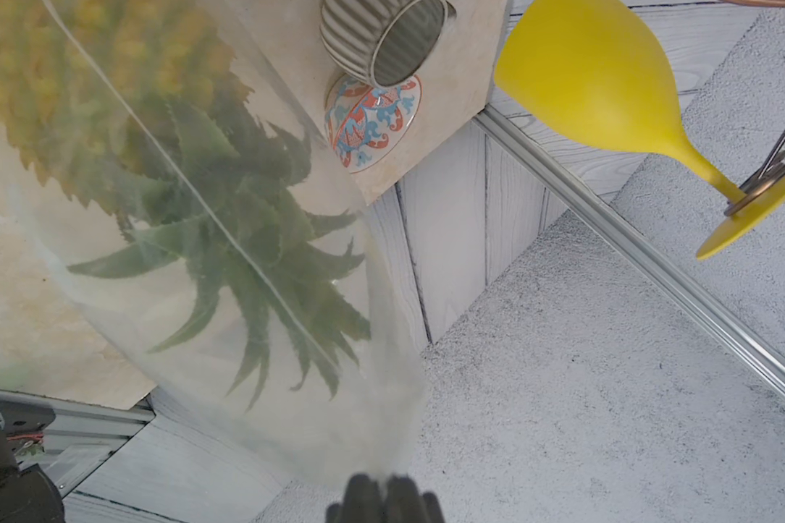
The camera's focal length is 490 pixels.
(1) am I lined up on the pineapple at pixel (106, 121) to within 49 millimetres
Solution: no
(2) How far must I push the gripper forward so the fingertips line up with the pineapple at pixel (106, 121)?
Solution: It's 10.2 centimetres.
